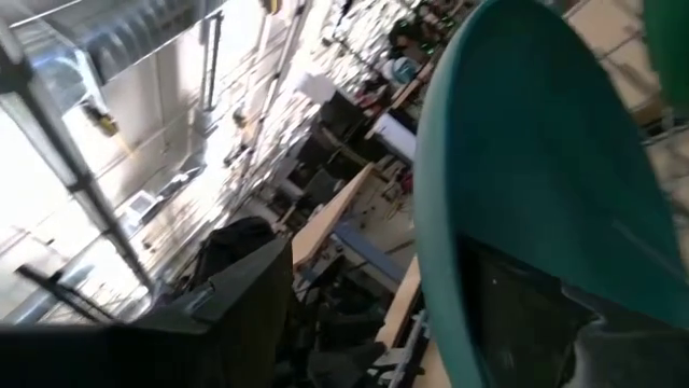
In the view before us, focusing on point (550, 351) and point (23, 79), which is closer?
point (550, 351)

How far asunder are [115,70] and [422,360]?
2.967 m

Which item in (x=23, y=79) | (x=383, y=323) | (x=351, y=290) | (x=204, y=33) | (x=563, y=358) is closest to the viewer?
(x=563, y=358)

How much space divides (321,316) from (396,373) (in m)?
0.193

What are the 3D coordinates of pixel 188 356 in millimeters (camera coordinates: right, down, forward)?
(-22, 23, 49)

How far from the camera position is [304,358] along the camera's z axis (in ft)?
1.214

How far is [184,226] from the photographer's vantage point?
4.855 meters

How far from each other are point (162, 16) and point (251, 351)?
127.52 inches

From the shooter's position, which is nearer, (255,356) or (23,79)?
(255,356)

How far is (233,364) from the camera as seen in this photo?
6.3cm

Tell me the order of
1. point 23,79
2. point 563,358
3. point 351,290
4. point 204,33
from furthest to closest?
1. point 204,33
2. point 351,290
3. point 23,79
4. point 563,358

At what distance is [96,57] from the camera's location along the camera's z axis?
2.368 m

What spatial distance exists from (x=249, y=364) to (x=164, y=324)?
21 mm

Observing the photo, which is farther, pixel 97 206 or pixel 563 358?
pixel 97 206

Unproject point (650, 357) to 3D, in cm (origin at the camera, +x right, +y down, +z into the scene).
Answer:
(4.1, 2.2, 4.7)

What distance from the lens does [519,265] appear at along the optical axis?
0.080 m

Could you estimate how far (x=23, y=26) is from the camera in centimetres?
209.5

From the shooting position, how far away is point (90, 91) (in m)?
2.507

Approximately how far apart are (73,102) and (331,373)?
291.0 centimetres

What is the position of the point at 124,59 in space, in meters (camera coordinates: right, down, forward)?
(-1.631, -0.977, 2.596)

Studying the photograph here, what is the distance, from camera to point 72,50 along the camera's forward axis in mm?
2217

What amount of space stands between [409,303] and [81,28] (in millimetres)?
2710

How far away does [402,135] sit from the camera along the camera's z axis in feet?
6.440
